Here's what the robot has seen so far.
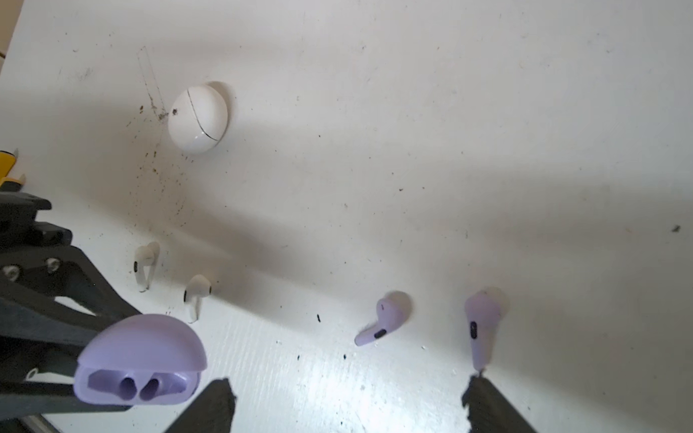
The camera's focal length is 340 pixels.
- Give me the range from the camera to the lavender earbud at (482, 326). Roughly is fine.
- 17 cm.
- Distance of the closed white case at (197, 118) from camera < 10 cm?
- No.
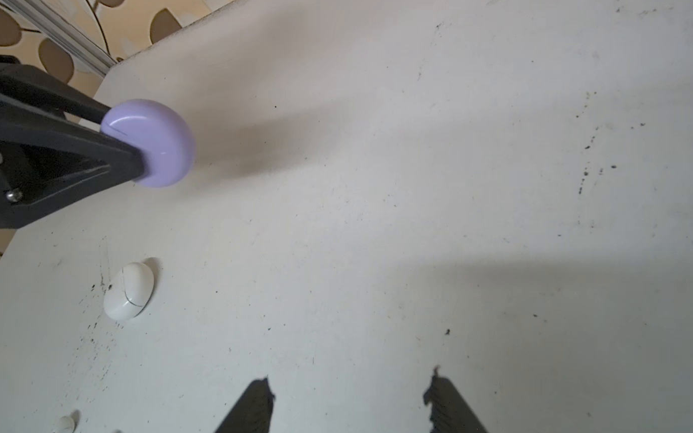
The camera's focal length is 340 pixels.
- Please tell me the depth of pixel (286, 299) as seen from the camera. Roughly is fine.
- 24 cm.
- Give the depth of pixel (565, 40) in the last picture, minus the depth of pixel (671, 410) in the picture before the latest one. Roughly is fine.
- 9 cm.
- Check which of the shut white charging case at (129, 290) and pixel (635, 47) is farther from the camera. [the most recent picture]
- The shut white charging case at (129, 290).
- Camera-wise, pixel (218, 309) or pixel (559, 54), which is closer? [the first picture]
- Pixel (559, 54).
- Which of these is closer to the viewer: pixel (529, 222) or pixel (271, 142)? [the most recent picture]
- Pixel (529, 222).
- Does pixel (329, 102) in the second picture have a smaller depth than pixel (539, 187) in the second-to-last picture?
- No.
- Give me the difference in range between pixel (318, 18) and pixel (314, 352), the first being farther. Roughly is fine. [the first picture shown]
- 3 cm.
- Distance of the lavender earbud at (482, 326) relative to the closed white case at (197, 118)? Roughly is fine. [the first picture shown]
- 22 cm.
